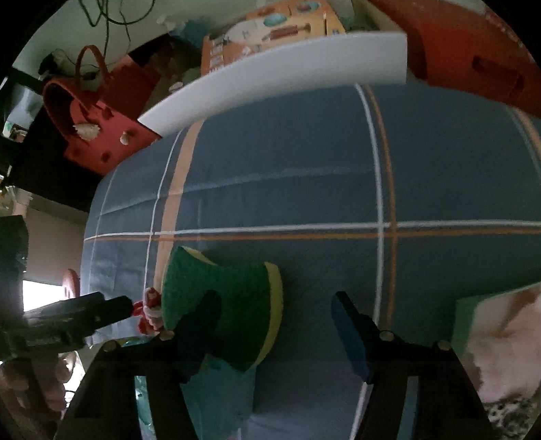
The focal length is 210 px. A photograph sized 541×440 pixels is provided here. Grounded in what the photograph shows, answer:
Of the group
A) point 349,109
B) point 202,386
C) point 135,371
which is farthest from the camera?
point 349,109

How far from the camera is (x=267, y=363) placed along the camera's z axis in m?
0.137

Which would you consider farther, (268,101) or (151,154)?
(151,154)

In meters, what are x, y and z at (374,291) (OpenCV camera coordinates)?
(0.069, 0.047, 0.122)

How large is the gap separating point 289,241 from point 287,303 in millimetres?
46

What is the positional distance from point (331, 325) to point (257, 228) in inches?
3.70

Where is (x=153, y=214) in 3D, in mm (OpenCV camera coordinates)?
(-146, -10, 235)

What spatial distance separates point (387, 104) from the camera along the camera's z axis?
15.5cm

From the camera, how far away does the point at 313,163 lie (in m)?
0.167

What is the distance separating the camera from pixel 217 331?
126 mm

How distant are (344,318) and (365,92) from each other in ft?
0.662

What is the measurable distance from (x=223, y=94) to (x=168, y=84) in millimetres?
163

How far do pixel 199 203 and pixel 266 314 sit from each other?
134mm

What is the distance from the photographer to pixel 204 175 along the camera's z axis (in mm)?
214

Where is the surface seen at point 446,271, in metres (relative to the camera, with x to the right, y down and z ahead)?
(0.120, 0.032, 0.103)

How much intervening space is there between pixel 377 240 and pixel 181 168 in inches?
8.79

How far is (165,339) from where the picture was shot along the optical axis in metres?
0.069

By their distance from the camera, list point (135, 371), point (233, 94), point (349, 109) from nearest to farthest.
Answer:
point (135, 371) → point (349, 109) → point (233, 94)

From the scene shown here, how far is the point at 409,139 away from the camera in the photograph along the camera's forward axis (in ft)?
0.453

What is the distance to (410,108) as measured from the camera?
5.69 inches

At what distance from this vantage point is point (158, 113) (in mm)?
277

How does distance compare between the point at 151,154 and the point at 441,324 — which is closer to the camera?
the point at 441,324

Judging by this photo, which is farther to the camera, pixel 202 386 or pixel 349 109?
pixel 349 109
